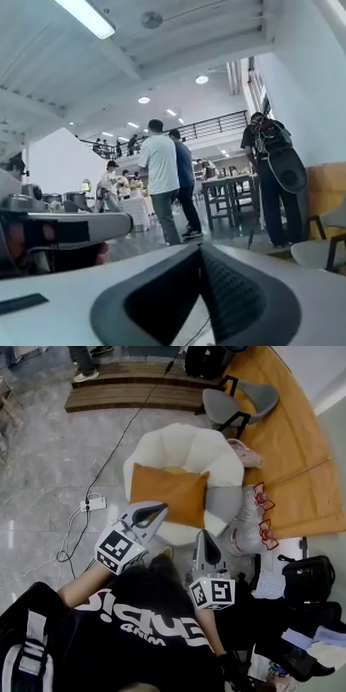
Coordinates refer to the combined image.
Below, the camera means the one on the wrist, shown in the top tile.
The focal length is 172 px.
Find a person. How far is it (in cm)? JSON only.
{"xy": [160, 171], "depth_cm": 187.5}
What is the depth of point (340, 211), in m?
1.037
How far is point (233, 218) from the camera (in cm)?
263.2
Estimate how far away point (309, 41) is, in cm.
116.1
